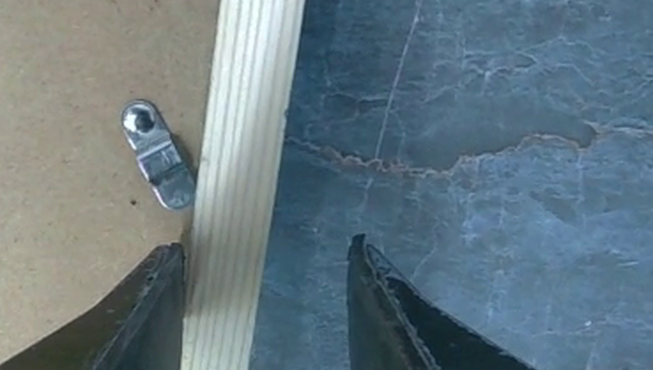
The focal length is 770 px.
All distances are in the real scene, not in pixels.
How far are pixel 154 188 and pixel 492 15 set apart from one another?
77 mm

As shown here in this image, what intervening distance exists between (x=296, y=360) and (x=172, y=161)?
57 mm

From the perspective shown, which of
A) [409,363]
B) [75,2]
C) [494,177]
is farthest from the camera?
[494,177]

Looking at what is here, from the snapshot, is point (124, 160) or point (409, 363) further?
point (124, 160)

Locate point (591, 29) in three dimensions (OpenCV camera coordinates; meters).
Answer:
(0.054, -0.032, 0.160)

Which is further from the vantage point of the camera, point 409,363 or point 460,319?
point 460,319

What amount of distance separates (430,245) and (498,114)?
3.2cm

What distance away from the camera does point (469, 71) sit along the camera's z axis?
160 mm

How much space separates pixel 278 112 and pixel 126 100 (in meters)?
0.03

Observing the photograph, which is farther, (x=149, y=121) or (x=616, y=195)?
(x=616, y=195)

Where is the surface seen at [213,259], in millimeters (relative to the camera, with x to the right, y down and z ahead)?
(-23, 15, 154)

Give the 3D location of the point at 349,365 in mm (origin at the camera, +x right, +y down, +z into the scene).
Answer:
(5, 42, 178)

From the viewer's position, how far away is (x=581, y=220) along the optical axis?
0.563 feet

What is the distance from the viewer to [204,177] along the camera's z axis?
150 mm

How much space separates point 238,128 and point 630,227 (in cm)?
9.0

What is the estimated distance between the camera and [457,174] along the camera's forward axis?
0.17 meters

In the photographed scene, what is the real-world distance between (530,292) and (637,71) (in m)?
0.05

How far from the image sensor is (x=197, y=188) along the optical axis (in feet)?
0.50

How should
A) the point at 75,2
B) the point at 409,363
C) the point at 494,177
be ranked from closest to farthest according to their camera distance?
1. the point at 409,363
2. the point at 75,2
3. the point at 494,177

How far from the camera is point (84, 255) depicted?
155 mm

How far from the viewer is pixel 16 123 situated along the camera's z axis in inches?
5.78

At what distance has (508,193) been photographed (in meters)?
0.17

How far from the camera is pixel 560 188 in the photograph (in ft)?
0.56
